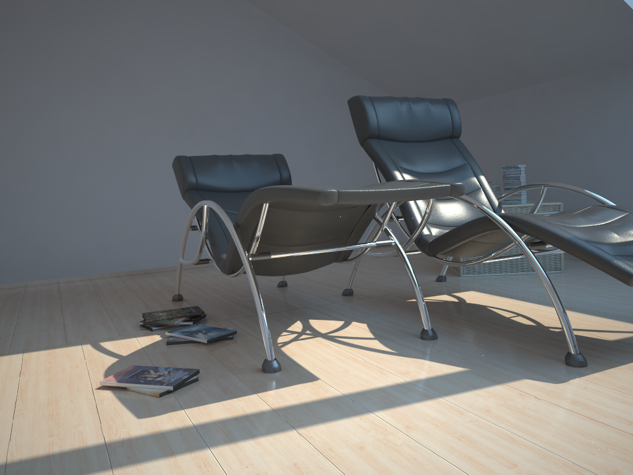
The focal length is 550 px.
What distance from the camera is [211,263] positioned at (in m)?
5.34

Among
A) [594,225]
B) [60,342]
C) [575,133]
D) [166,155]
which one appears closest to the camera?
[594,225]

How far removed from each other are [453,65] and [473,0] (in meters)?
0.98

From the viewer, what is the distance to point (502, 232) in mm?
2523

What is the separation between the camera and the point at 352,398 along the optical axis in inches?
71.3

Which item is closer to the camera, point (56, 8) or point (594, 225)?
point (594, 225)

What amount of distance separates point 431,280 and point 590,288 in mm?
1028

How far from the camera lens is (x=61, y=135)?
471 centimetres

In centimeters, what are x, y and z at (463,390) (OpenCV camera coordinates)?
(49, 51, 183)

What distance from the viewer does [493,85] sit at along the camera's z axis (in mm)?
5068

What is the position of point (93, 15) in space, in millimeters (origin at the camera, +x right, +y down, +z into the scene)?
(-1941, -1930, 4761)

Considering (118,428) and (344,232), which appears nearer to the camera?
(118,428)

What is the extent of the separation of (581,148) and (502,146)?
2.83ft

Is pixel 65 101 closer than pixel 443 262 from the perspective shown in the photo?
No

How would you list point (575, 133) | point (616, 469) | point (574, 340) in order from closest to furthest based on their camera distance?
point (616, 469) → point (574, 340) → point (575, 133)

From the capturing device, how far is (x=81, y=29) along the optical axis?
4726 mm

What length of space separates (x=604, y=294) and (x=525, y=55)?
7.19 feet

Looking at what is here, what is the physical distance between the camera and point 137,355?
95.7 inches

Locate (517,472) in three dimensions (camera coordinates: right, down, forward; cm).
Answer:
(48, 56, 130)

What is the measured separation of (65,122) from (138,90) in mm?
686

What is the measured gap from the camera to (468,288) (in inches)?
141

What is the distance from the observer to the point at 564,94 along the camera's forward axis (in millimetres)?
4538

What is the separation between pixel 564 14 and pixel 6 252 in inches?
184
